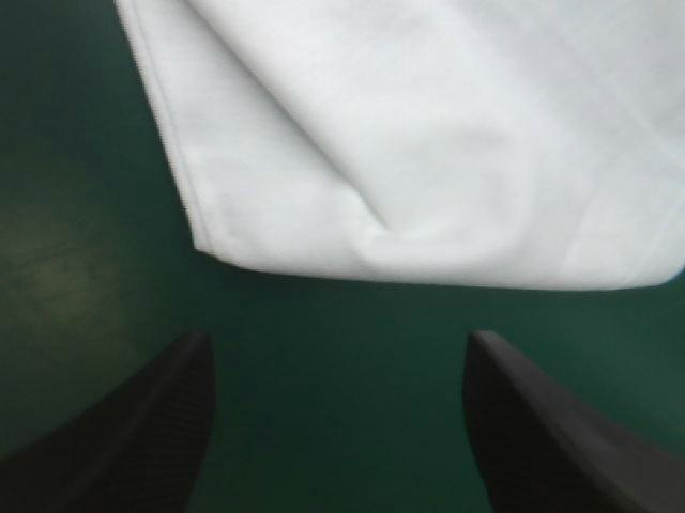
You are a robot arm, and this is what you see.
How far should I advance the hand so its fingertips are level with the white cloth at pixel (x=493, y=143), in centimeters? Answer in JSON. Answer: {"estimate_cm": 7.6}
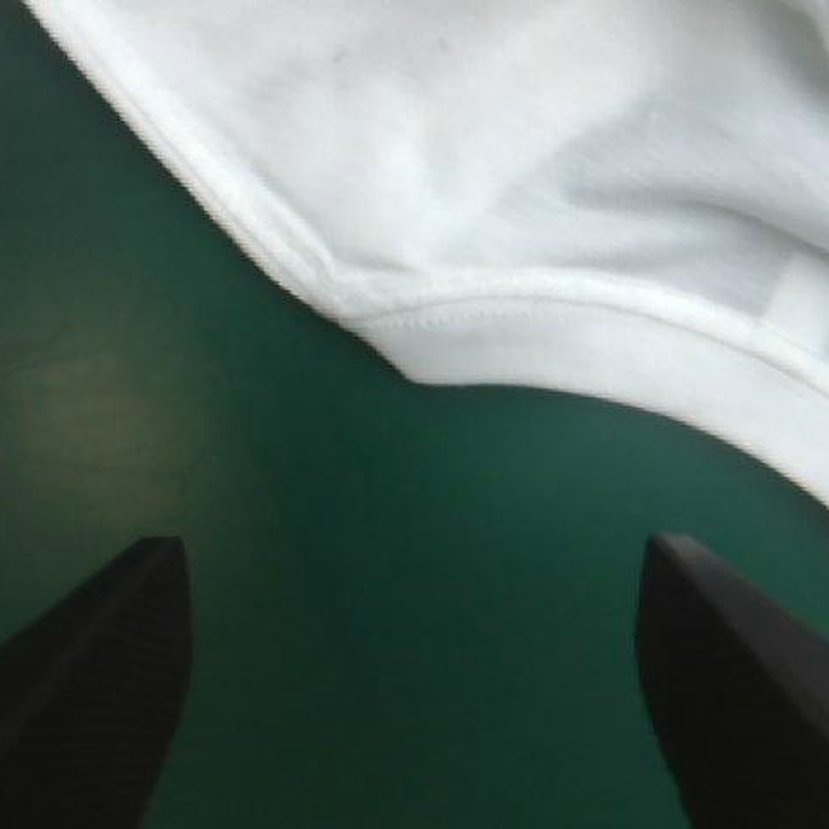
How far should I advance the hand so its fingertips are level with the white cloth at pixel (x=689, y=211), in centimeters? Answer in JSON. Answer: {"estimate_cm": 7.1}
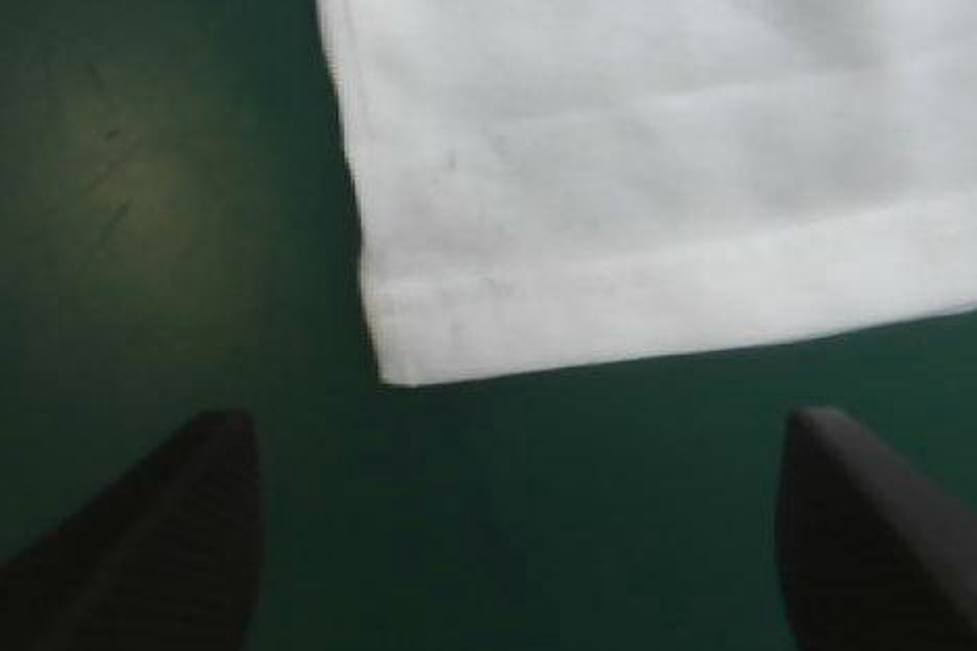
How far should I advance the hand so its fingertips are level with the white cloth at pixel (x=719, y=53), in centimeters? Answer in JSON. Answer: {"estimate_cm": 8.1}
